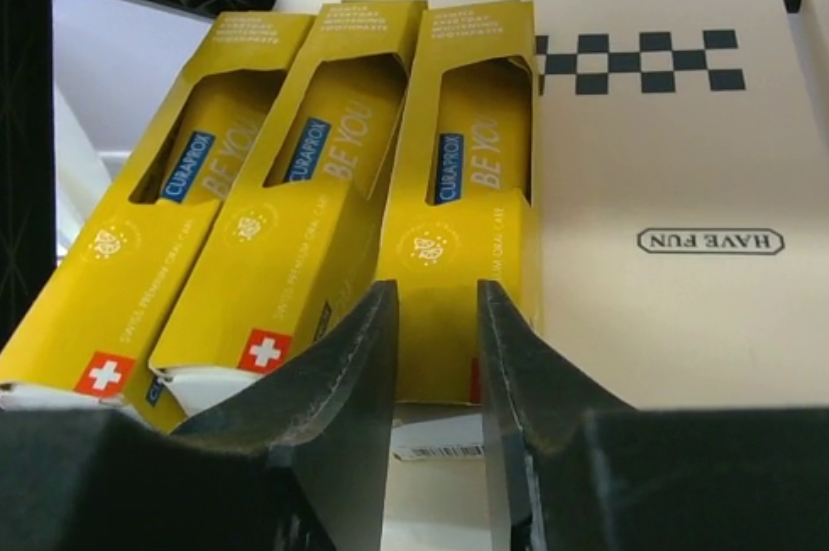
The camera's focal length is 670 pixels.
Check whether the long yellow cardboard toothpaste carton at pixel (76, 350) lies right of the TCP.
no
